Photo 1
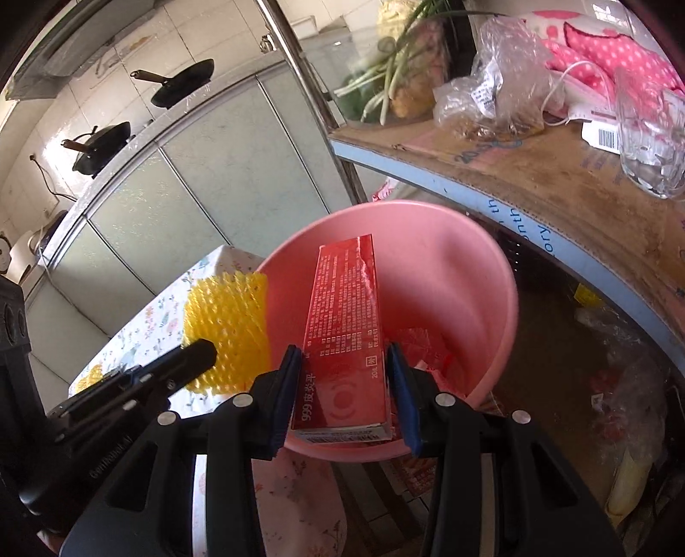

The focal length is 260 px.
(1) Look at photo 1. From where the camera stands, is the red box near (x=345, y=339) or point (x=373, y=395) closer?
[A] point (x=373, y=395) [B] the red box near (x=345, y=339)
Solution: [A]
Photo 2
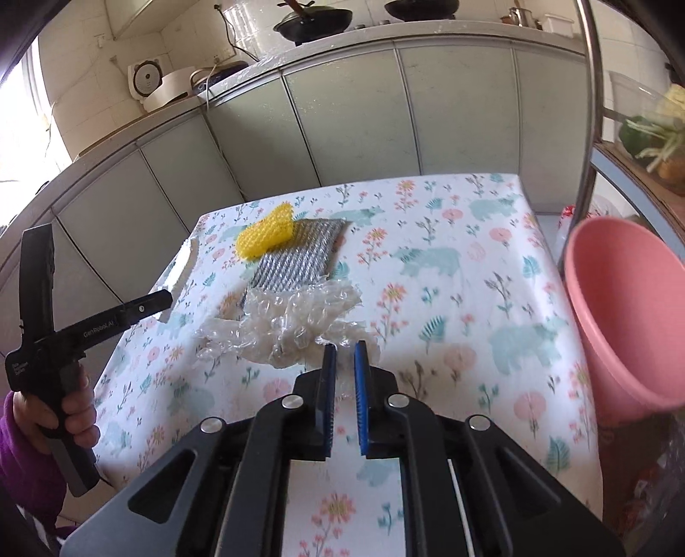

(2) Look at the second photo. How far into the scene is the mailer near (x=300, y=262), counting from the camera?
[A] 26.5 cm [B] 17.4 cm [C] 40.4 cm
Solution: [A]
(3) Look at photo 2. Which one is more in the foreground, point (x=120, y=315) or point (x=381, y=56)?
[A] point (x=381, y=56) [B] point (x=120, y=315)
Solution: [B]
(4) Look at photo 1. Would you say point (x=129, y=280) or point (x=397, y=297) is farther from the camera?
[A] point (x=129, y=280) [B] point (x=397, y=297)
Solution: [A]
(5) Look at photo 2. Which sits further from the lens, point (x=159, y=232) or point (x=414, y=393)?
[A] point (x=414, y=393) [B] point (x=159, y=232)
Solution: [B]
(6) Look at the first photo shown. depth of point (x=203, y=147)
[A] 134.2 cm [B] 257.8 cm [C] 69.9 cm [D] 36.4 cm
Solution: [C]
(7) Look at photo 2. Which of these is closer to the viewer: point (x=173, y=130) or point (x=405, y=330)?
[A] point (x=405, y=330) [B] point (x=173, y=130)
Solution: [A]
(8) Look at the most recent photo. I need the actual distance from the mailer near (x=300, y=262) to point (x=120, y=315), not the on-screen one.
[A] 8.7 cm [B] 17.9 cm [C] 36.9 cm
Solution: [B]
